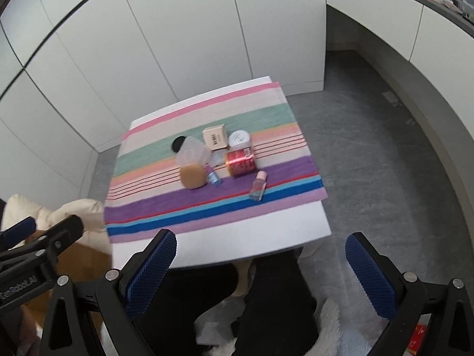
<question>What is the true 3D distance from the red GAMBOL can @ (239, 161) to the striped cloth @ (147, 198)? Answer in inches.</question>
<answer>10.8 inches</answer>
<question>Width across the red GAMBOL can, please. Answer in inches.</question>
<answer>2.5 inches</answer>
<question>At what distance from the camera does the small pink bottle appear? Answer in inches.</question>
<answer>17.1 inches</answer>
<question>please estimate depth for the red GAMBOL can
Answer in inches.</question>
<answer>16.9 inches</answer>
